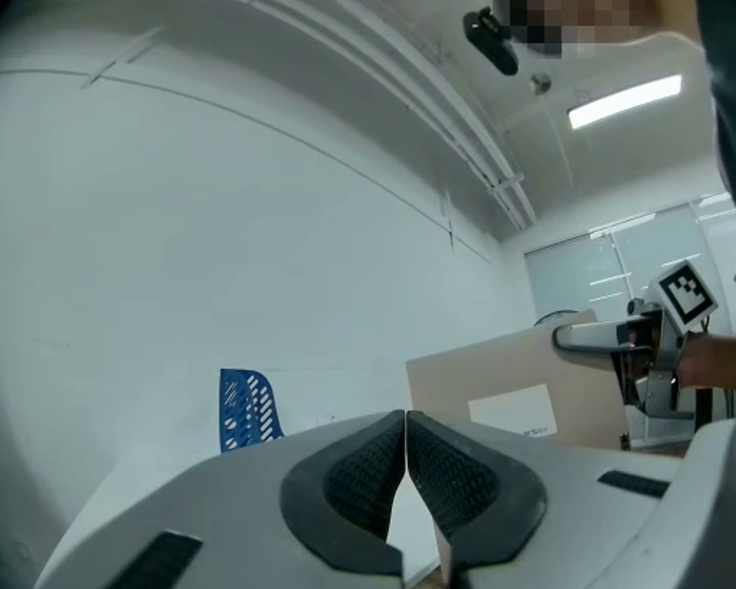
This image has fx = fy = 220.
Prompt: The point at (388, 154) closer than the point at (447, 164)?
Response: Yes.

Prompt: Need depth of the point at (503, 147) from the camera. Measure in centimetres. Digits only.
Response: 186

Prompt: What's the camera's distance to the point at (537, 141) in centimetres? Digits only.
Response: 201

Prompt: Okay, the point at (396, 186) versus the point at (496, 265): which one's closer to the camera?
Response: point at (396, 186)

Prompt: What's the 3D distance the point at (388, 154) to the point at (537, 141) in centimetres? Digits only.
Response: 228

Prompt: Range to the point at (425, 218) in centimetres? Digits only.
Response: 151

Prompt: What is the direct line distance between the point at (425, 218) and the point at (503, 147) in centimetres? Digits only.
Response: 151

